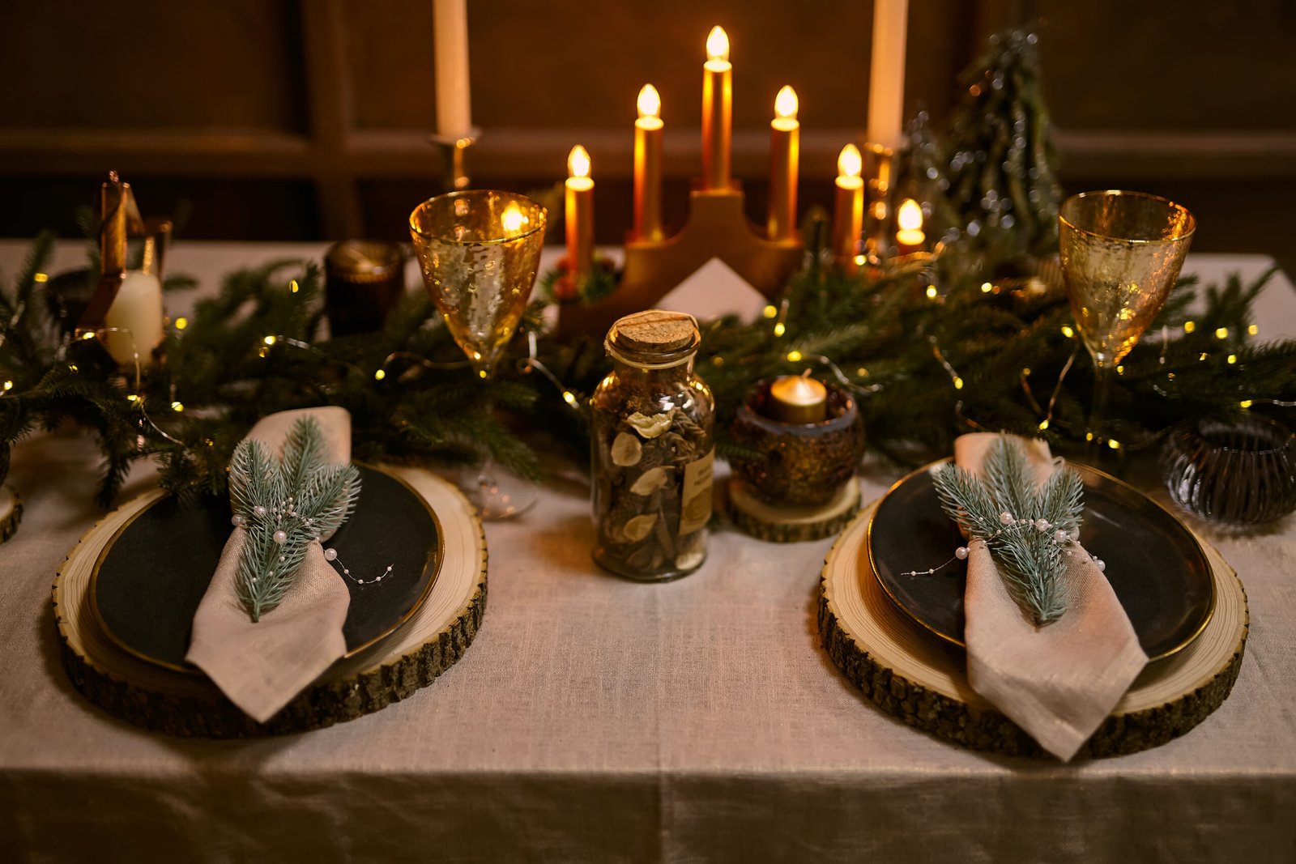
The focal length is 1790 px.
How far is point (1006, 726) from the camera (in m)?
1.105
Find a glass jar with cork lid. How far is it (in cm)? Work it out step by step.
Pixel: (651, 449)
Edges: (651, 579), (654, 310)
Size in the image = √((654 - 651)² + (579 - 310)²) = 269 px
Physical size ≈ 18.3 cm
Depth = focal length · physical size / size in the image = 1790 · 18.3 / 269 = 121.8 cm
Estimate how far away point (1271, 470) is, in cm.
128.6
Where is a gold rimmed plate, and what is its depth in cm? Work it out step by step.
Pixel: (196, 540)
Edges: (90, 589), (442, 546)
Size in the image = √((442 - 90)² + (589 - 546)²) = 355 px
Physical size ≈ 23.7 cm
Depth = focal length · physical size / size in the image = 1790 · 23.7 / 355 = 119.5 cm
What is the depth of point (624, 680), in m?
1.175
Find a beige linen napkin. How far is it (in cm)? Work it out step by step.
Pixel: (1053, 653)
Edges: (978, 433), (1081, 744)
Size in the image = √((1081 - 978)² + (744 - 433)²) = 328 px
Physical size ≈ 20.2 cm
Depth = focal length · physical size / size in the image = 1790 · 20.2 / 328 = 110.2 cm
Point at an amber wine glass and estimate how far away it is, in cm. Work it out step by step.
Pixel: (483, 295)
Edges: (472, 189), (500, 518)
Size in the image = √((500 - 472)² + (518 - 189)²) = 330 px
Physical size ≈ 23.6 cm
Depth = focal length · physical size / size in the image = 1790 · 23.6 / 330 = 128.0 cm
